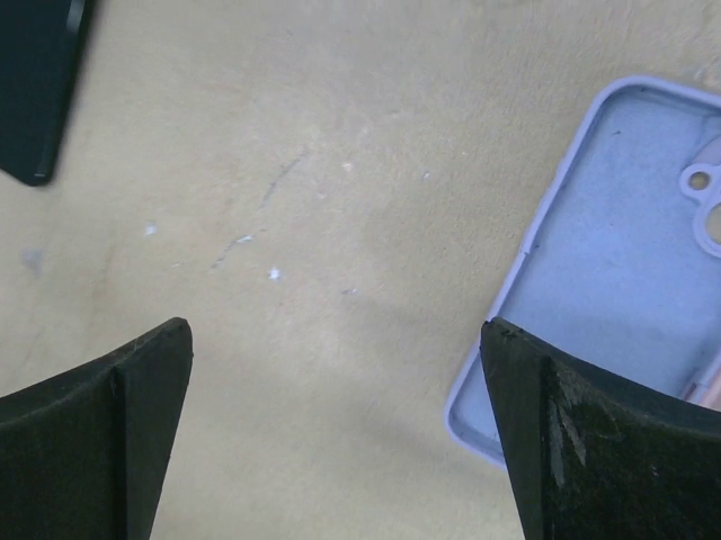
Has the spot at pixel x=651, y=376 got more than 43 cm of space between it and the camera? no
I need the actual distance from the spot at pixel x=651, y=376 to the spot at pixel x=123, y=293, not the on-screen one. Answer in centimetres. The spot at pixel x=123, y=293 lies at a distance from the spot at pixel x=651, y=376 of about 24.4 cm.
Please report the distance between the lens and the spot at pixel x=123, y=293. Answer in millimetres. The spot at pixel x=123, y=293 has a depth from the camera of 251 mm.
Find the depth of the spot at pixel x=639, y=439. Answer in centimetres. The spot at pixel x=639, y=439 lies at roughly 7.2 cm from the camera.
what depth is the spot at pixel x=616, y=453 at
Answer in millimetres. The spot at pixel x=616, y=453 has a depth from the camera of 78 mm.
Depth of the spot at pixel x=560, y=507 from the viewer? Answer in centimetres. The camera is separated from the spot at pixel x=560, y=507 by 9.8 cm.
